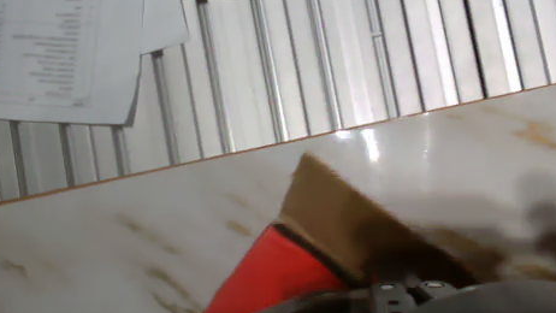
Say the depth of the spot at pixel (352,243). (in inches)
10.0

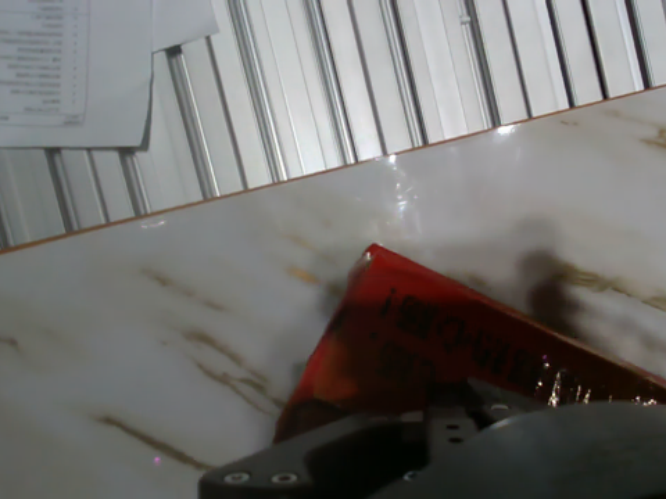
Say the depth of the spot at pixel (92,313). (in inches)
15.7

